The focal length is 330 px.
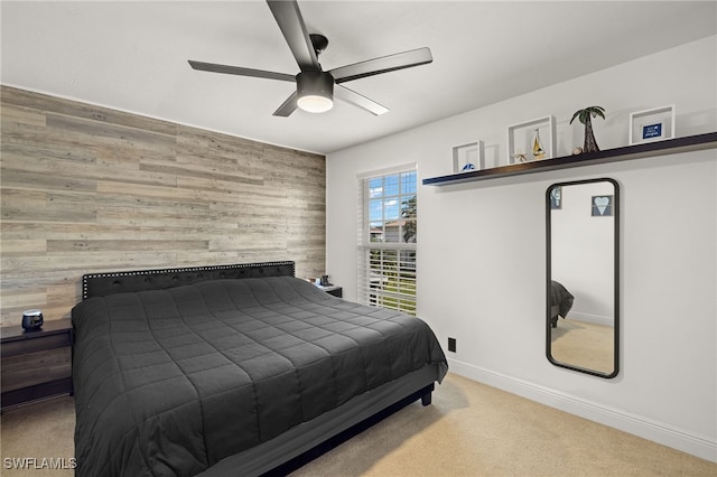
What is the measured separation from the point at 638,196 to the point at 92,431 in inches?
133

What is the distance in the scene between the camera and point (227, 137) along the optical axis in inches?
152

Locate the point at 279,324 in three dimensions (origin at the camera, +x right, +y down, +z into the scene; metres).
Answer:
(-0.62, 0.67, 2.62)

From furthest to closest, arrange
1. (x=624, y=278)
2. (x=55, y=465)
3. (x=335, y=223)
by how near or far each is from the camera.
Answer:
(x=335, y=223), (x=624, y=278), (x=55, y=465)

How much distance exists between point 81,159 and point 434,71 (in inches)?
122

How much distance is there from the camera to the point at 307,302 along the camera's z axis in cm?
338

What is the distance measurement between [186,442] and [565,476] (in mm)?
2037

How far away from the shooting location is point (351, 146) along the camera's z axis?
14.5ft

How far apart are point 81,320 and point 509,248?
140 inches

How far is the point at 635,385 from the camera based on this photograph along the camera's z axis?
234 centimetres

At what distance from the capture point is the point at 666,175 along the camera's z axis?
223 centimetres

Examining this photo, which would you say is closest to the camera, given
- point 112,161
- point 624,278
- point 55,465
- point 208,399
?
point 208,399

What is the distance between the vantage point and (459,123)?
3332 mm

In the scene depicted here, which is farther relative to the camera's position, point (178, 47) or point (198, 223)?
point (198, 223)

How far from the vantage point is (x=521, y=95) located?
2908mm

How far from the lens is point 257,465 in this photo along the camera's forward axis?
66.2 inches

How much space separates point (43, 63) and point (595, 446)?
180 inches

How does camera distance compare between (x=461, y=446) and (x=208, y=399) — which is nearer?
(x=208, y=399)

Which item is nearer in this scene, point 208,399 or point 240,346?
point 208,399

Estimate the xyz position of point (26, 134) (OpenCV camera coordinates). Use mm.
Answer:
(-2714, -847, 2730)

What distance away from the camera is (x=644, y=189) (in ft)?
7.58

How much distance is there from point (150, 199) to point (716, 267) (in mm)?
4484

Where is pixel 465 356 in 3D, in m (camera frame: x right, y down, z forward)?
(1.06, 1.17, 3.30)
